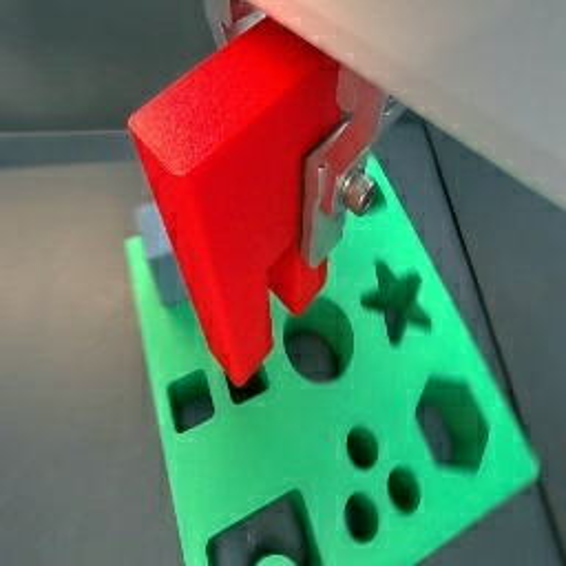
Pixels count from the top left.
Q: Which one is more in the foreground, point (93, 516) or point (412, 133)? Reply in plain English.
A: The closer one is point (93, 516).
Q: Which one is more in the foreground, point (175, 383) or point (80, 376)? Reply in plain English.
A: The closer one is point (175, 383).
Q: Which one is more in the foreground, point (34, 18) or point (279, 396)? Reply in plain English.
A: The closer one is point (279, 396).
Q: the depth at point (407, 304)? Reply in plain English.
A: Roughly 0.289 m.
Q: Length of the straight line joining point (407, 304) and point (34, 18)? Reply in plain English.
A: approx 0.385 m
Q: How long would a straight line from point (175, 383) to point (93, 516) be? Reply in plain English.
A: That's roughly 0.096 m.
